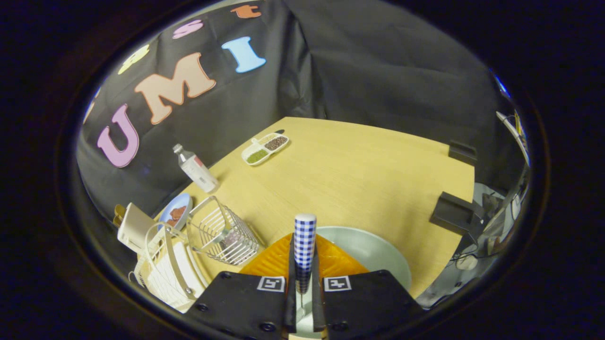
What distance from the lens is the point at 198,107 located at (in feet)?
1.776

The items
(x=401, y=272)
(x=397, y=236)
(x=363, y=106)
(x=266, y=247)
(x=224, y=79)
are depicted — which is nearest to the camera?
(x=401, y=272)

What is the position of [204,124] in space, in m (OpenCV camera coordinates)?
(-0.502, -0.295, 0.610)

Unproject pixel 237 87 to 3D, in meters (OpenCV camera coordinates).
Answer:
(-0.352, -0.530, 0.617)

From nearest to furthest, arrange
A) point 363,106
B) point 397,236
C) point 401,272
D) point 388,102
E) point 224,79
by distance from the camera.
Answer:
1. point 401,272
2. point 397,236
3. point 224,79
4. point 388,102
5. point 363,106

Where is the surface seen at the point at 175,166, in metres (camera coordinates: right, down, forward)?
(-0.670, -0.060, 0.584)

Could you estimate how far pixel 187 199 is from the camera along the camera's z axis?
423mm

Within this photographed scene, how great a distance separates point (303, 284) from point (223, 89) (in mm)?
875

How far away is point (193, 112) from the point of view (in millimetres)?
535

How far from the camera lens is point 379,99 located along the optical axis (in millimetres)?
708

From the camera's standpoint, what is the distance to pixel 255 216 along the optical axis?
0.305 meters

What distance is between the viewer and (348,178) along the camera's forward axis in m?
0.305

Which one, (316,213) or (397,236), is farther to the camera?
(316,213)

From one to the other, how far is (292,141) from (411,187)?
0.398 meters

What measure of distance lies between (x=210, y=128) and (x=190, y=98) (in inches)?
8.93

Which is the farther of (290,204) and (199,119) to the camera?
(199,119)

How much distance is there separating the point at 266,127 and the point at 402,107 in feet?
2.535

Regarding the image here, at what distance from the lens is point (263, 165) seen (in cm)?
45.0

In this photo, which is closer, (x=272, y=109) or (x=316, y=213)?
(x=316, y=213)

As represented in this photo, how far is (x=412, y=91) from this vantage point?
52.6cm

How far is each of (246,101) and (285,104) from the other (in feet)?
0.750

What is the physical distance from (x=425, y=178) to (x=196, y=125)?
89.2 centimetres

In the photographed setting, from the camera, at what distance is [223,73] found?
1.722 ft
